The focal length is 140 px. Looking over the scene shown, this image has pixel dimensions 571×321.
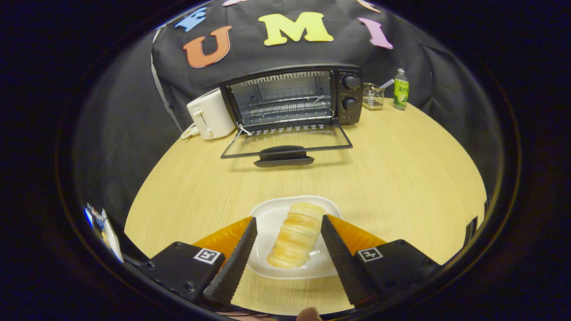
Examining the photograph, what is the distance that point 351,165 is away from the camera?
0.253m

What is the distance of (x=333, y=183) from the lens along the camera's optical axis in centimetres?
23.0

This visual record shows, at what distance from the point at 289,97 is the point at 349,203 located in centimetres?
44.5

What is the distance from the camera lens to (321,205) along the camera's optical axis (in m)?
0.202

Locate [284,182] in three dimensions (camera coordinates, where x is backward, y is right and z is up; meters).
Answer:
(-0.247, -0.008, -0.038)

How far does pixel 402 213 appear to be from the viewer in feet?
0.517

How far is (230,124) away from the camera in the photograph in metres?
0.381

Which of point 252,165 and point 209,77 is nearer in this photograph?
point 252,165

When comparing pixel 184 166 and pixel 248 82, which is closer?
pixel 248 82

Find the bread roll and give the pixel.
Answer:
(296, 240)

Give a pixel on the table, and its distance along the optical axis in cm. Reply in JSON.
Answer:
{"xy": [401, 179], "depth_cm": 20.6}

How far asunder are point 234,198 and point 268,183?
70 mm

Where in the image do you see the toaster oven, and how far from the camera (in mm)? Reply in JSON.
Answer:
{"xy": [290, 96], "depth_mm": 479}

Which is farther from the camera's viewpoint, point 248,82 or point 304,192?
point 248,82

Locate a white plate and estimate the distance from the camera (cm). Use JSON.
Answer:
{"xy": [267, 214], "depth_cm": 20.4}

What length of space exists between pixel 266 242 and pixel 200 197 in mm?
171

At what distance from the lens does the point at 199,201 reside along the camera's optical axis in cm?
23.5

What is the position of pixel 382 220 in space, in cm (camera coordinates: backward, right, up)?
(-16.0, 13.6, -9.7)

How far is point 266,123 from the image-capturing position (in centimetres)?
35.7

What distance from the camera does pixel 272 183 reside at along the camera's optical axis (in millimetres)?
250

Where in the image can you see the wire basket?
[373, 96]

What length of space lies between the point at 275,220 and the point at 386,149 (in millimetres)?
287
